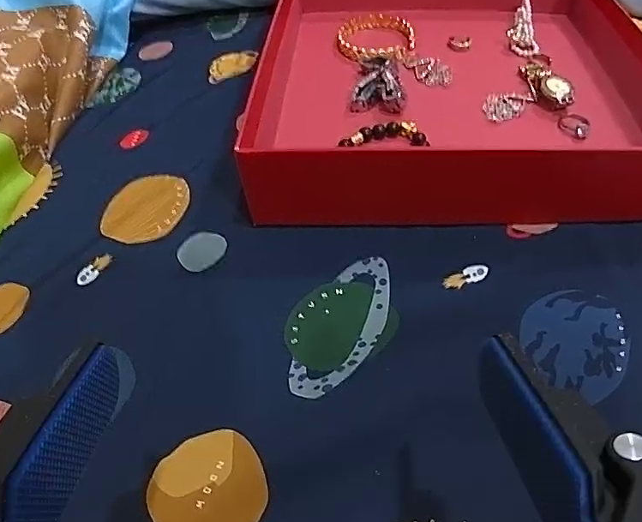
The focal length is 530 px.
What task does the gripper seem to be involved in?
It seems to be picking up or sorting jewelry, though it isn't holding anything yet.
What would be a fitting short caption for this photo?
Gripper approaching a box of jewelry
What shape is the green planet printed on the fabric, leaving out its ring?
The green planet is round.
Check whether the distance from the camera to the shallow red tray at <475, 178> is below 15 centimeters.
No.
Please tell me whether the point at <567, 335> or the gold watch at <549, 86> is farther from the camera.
The gold watch at <549, 86>.
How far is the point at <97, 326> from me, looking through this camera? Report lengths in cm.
Approximately 22.8 centimeters.
